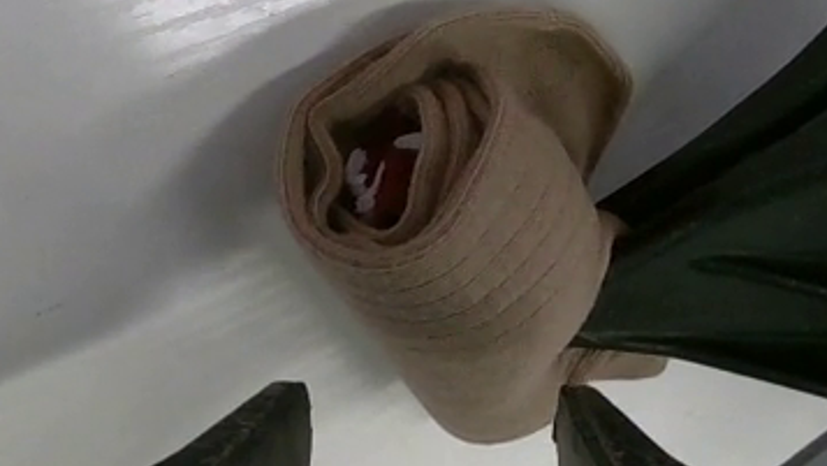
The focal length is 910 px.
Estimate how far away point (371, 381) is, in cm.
20.4
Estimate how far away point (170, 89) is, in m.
0.143
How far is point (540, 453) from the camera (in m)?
0.262
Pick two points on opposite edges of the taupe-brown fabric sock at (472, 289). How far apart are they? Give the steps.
Actual span ≈ 8.7 cm
Edges: (441, 23), (491, 442)
Span in pixels = sqrt((491 - 441)^2 + (442 - 23)^2) = 422 px
